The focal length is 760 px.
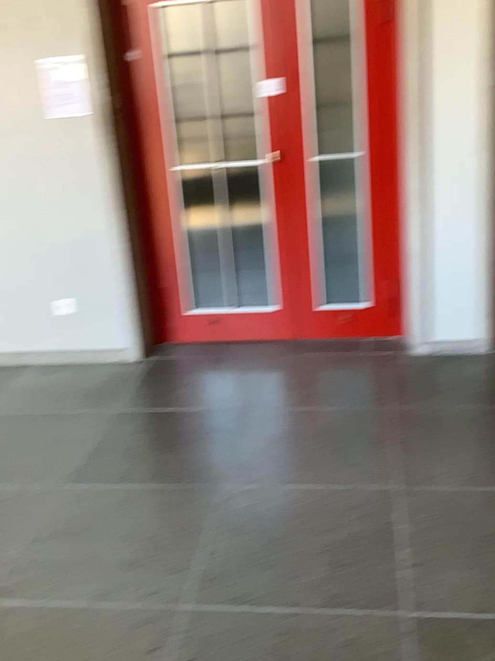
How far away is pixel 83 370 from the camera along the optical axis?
4.41m

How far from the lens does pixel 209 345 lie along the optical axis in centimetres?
461

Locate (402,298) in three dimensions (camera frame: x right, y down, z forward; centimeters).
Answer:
(84, -17, 414)

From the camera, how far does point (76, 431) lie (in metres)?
3.66

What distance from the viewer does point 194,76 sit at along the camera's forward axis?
4.08m

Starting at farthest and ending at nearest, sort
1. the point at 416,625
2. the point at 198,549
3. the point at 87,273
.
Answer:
the point at 87,273 > the point at 198,549 > the point at 416,625

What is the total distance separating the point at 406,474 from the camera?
306 cm

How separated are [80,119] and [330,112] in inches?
53.0

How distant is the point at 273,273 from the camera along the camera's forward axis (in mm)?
4407

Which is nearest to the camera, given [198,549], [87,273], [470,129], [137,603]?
[137,603]

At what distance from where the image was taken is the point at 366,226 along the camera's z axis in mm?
4205

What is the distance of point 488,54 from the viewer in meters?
3.72

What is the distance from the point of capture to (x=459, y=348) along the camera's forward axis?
418 cm

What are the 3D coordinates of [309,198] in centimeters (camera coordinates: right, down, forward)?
(35, -74, 423)

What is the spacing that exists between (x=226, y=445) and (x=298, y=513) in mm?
649

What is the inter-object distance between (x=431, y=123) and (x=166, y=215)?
1.55 metres

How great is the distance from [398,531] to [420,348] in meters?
1.66

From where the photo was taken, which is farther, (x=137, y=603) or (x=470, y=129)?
(x=470, y=129)

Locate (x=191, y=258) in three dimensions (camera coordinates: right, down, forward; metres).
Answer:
(-0.33, -0.42, 4.45)

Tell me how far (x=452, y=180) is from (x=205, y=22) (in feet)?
5.09

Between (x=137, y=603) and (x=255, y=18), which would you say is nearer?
(x=137, y=603)

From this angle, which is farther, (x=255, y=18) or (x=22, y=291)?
(x=22, y=291)

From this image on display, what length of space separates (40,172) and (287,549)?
2517 mm
